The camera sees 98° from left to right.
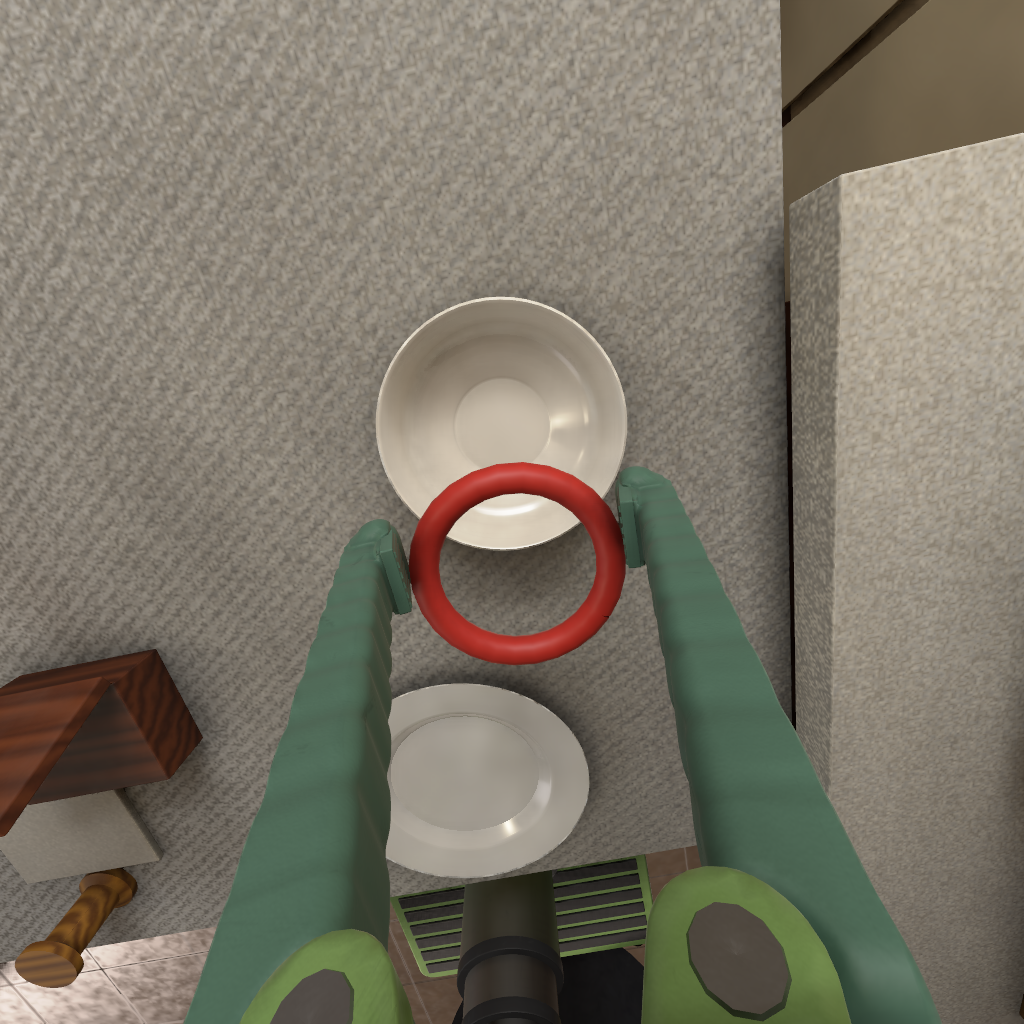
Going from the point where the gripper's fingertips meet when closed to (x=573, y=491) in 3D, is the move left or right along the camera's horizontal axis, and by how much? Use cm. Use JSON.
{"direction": "right", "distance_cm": 3.1}

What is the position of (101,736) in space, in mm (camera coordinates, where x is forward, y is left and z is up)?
(390, 362, -198)

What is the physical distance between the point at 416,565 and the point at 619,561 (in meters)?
0.10

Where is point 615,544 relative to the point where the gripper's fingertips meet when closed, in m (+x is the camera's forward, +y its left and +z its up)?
(-0.009, -0.053, -0.007)

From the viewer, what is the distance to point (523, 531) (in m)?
0.35

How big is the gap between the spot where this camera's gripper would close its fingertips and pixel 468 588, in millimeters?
190

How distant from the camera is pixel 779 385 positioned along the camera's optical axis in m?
0.36

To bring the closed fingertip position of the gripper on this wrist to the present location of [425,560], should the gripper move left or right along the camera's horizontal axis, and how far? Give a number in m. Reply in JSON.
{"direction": "left", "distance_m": 0.043}

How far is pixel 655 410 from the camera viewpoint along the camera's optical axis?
0.36 meters

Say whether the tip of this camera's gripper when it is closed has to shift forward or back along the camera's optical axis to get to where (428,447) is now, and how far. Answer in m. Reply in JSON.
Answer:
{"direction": "forward", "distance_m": 0.121}

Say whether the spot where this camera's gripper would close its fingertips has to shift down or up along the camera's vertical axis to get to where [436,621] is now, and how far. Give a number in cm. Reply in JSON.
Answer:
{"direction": "down", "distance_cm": 4.8}

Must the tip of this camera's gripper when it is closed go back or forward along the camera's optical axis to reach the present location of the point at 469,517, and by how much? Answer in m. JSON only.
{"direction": "forward", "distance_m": 0.128}

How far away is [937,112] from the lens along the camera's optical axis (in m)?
0.59

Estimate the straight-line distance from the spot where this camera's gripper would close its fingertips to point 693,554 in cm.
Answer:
11.2

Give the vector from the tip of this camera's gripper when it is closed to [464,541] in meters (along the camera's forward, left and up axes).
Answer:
(0.108, 0.036, -0.013)

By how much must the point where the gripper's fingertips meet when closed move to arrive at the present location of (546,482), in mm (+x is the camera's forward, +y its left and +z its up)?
(-19, -18, 24)

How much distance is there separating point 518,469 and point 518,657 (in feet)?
0.34

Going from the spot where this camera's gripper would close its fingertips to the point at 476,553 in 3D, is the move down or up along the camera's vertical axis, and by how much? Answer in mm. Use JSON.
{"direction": "down", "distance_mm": 27}

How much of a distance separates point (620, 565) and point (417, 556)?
104 mm

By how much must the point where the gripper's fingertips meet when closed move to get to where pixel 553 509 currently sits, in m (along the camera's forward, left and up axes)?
(0.127, -0.035, 0.012)
